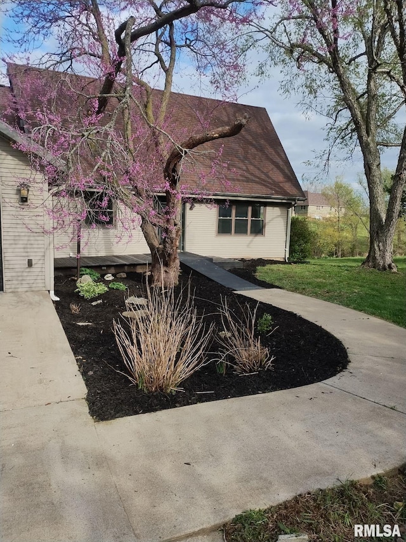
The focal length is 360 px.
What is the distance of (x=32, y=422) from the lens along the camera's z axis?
9.87 ft

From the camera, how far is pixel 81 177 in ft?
15.9

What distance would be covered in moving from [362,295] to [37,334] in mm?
7170

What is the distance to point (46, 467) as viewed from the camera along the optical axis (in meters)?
2.41

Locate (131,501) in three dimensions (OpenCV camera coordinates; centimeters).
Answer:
(-42, 135, 213)

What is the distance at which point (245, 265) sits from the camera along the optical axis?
1371 centimetres

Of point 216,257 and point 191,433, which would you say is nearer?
point 191,433

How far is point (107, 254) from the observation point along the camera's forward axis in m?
12.6

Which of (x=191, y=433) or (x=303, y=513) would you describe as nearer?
(x=303, y=513)

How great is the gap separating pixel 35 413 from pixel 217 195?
1121cm

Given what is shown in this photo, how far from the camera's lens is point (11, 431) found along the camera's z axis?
2.86 meters

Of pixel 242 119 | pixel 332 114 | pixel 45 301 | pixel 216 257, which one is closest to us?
pixel 242 119

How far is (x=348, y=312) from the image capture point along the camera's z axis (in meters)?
7.15

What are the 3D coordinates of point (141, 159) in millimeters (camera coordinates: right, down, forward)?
(-1391, -2537, 8258)

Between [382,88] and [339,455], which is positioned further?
[382,88]

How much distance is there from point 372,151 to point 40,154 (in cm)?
1238

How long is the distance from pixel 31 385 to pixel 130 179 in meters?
4.08

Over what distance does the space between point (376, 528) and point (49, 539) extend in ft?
5.78

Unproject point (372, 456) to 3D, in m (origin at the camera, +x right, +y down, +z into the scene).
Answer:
(1.21, 1.33, 2.60)

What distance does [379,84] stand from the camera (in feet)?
48.4

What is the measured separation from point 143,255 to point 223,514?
10.9m

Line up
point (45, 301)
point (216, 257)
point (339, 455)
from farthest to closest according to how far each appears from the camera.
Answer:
point (216, 257) > point (45, 301) > point (339, 455)

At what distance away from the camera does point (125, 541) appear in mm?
1866
